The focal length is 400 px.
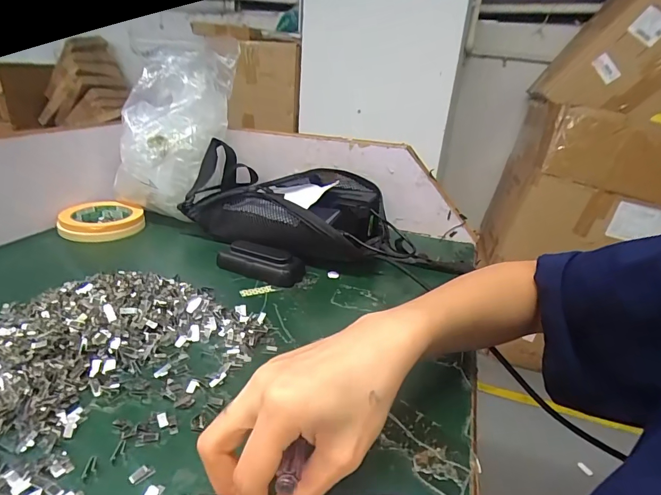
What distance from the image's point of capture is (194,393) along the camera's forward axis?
0.993ft

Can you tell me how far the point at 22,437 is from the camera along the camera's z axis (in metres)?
0.258

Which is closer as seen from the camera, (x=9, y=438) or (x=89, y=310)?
(x=9, y=438)

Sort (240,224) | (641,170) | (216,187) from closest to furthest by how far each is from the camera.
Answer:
(240,224) < (216,187) < (641,170)

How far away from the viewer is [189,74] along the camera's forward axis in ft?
1.787

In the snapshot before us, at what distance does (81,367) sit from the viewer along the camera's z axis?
31.0 centimetres

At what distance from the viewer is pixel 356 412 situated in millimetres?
208

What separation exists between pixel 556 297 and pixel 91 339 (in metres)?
0.374

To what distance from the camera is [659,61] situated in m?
1.134

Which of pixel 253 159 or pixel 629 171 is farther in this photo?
pixel 629 171

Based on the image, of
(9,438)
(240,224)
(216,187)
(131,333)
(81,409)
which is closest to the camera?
(9,438)

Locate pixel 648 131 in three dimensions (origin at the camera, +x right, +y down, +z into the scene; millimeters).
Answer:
(916, -334, 1147)

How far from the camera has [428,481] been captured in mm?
251

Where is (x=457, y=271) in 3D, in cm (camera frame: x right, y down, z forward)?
(16.5, 3.1, 51.6)

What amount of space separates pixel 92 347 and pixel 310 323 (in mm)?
187

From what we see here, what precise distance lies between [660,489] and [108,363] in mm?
364

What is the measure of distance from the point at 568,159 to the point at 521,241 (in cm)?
28.0

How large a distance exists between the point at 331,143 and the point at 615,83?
1.074 m

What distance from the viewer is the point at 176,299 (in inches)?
15.55

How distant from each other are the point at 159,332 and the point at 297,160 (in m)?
0.357

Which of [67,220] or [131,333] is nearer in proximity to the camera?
[131,333]

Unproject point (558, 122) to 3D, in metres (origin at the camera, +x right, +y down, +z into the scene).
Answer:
(0.689, -0.378, 1.203)

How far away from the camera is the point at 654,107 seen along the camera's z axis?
3.752 ft
